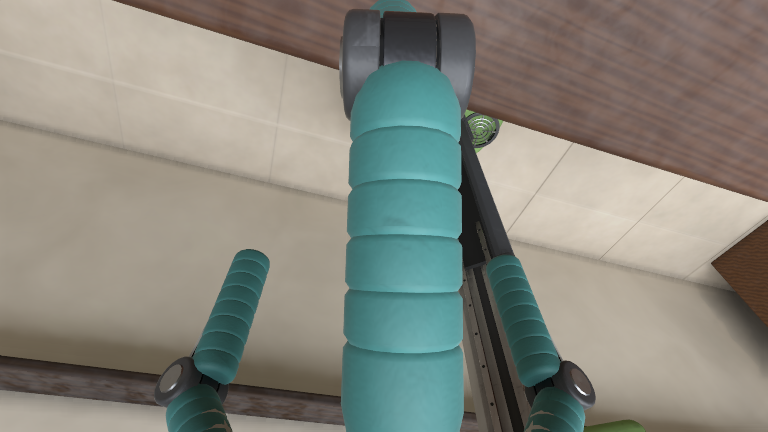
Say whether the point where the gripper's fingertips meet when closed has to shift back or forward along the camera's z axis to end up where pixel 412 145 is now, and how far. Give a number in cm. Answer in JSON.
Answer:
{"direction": "back", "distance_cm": 9.1}

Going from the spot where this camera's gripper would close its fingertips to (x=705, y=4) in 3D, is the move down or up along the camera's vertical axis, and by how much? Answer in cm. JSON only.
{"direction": "up", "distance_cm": 26.4}

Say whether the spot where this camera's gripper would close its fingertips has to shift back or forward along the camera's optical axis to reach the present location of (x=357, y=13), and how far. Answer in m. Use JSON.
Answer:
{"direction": "back", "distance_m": 0.086}

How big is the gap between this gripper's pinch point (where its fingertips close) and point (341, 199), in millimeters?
1639

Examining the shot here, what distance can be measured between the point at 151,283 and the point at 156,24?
0.86 meters

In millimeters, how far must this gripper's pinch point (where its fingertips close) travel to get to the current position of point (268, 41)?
455

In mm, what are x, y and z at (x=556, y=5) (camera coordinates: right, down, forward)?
(218, -266, 469)

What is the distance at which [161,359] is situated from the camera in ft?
3.34

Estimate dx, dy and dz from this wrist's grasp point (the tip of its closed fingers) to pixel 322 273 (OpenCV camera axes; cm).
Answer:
(-23.2, 22.1, 127.1)

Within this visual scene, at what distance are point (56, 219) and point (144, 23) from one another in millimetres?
716

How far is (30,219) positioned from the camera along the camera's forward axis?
1199 millimetres

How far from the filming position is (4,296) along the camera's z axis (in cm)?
101.1

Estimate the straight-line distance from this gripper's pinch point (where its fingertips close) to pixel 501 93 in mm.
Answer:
481

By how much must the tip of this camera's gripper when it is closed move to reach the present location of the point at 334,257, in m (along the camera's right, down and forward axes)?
(-0.197, 0.169, 1.348)

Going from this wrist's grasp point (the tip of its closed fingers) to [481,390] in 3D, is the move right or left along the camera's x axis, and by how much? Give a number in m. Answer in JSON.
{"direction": "right", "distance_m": 0.158}

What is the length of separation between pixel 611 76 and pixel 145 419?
3.959 feet

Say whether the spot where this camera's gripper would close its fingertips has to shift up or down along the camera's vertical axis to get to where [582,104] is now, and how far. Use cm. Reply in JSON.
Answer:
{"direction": "up", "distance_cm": 16.3}

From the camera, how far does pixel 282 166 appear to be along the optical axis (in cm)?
163.0

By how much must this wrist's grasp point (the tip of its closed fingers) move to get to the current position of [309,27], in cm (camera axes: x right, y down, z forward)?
(-9.6, -24.1, 35.1)

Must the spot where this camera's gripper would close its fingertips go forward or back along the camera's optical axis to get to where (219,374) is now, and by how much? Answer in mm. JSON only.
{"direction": "back", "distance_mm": 21}
